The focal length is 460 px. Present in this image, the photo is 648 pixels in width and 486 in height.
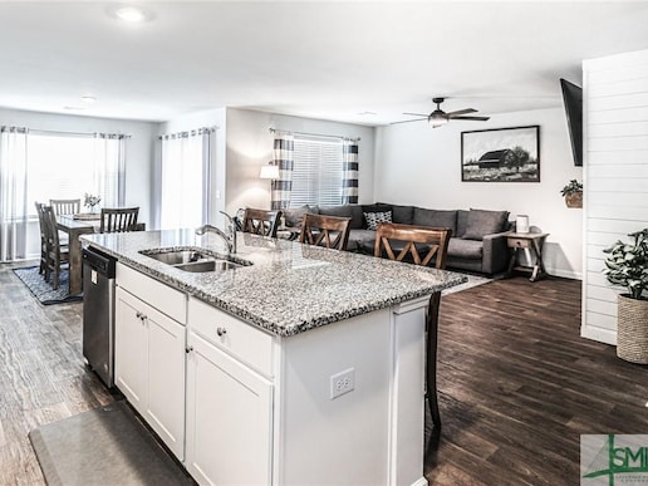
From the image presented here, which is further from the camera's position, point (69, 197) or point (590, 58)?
point (69, 197)

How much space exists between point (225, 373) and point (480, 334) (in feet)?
9.47

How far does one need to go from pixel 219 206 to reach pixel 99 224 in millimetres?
1944

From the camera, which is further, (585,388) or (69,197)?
(69,197)

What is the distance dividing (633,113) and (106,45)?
4.08m

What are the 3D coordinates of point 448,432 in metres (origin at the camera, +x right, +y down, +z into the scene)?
(0.63, 0.96, 2.38)

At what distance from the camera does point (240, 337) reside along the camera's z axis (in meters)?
1.51

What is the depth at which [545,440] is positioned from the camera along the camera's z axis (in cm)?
234

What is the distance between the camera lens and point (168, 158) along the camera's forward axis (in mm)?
7734

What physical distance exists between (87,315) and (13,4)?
6.45 ft

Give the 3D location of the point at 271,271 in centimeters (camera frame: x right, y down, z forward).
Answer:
(-23, 13, 206)

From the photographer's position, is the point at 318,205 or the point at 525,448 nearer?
the point at 525,448

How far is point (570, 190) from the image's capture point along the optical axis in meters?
6.01

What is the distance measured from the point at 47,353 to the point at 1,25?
2.30 meters

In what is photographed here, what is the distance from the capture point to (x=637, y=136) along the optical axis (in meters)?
3.64

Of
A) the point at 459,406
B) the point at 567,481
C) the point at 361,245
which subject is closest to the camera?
the point at 567,481

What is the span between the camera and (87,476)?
1.93 meters

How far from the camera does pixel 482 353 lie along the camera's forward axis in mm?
3510

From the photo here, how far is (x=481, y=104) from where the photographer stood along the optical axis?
20.1 feet

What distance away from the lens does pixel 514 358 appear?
343 cm

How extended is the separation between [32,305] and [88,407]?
2.48m

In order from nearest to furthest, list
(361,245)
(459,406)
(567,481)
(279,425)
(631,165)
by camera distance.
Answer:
(279,425) < (567,481) < (459,406) < (631,165) < (361,245)

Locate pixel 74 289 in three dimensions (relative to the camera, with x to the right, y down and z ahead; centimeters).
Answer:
(-264, 49, 480)
